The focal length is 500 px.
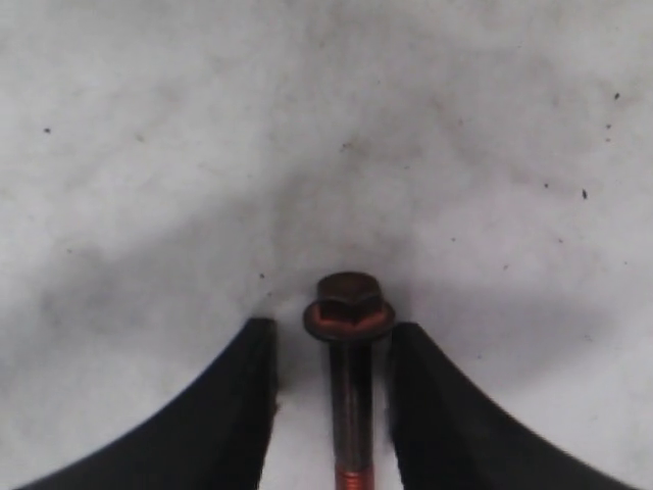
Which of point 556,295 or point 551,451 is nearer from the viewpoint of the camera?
point 551,451

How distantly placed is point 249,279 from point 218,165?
0.026 m

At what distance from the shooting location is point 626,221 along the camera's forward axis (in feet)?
0.396

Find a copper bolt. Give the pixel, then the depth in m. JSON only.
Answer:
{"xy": [350, 392], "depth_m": 0.110}

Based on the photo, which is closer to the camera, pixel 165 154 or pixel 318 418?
pixel 165 154

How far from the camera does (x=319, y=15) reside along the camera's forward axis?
0.100m

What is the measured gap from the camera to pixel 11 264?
10.6cm

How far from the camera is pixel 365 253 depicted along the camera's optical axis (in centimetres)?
11.5

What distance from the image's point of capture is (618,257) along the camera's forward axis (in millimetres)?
123

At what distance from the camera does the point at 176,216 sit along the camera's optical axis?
0.107 meters

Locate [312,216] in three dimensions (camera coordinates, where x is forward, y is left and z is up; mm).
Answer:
(111, 3, 1)

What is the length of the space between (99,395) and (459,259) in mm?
88

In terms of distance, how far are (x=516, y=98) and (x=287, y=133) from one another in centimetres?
5.0

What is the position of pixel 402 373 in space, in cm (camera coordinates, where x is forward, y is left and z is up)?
(10.1, -1.5, -3.0)

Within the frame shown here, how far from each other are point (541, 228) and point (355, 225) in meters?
0.044

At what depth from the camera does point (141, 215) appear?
0.348 ft

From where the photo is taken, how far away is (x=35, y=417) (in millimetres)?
115

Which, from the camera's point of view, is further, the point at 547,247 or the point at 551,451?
the point at 547,247
